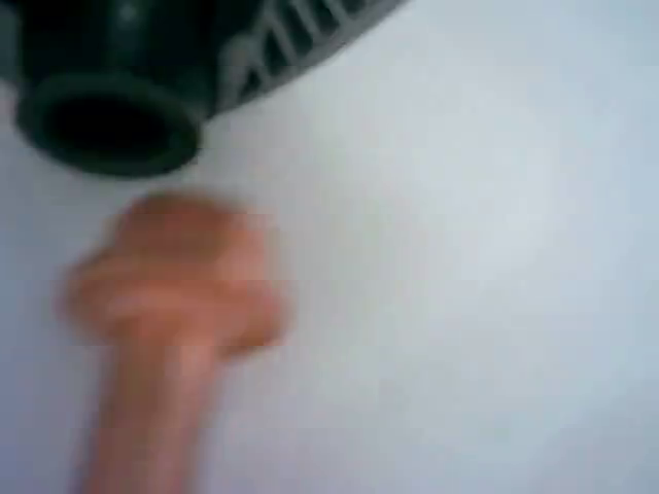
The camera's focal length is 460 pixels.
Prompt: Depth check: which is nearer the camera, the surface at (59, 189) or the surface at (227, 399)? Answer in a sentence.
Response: That's the surface at (59, 189).

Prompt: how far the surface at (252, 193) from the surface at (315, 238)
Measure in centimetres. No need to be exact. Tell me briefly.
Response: roughly 2 cm

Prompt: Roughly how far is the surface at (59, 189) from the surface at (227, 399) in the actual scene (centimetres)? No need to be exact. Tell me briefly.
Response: Just about 8 cm.

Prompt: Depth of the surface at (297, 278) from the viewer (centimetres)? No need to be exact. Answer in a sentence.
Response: It's 14 cm away.

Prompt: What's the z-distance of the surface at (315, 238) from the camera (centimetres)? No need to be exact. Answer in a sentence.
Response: The depth is 13 cm.

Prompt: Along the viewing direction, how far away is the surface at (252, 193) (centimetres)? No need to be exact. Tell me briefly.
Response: Depth: 13 cm.

